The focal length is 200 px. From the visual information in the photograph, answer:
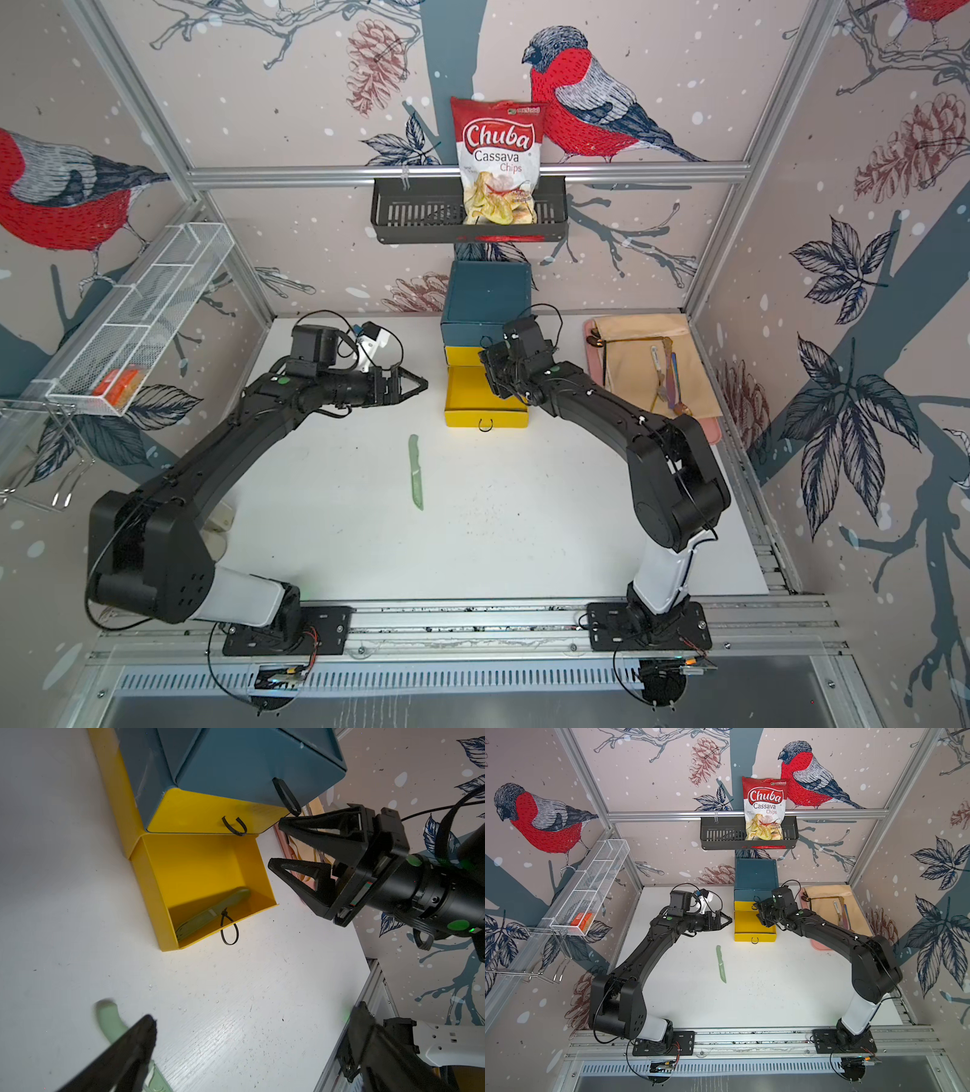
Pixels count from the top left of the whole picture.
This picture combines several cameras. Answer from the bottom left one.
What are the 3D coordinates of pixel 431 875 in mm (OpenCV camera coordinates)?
(156, -26, 158)

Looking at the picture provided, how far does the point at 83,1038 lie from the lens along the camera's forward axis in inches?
8.44

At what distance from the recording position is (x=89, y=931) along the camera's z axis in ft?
0.774

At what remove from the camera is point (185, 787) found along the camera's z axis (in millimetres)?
165

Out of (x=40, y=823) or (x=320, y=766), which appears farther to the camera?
(x=40, y=823)

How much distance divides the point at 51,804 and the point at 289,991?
441 mm

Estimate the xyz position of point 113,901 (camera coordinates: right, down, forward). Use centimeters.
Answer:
(-15.4, -1.0, 25.5)

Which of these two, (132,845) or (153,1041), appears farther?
(132,845)

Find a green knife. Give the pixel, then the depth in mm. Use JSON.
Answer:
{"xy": [213, 914], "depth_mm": 320}

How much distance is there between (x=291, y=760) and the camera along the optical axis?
175 mm

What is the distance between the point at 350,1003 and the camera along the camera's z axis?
545mm

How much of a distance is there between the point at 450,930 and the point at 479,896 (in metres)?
0.030

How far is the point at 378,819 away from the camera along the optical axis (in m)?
0.163

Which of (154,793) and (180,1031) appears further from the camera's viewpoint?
(180,1031)

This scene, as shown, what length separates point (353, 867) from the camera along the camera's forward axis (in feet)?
0.525

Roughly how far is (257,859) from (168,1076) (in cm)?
30.7

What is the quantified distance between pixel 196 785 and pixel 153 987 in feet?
0.718

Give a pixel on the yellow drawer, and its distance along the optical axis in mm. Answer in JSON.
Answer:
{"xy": [153, 898], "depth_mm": 248}

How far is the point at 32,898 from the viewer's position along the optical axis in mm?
213
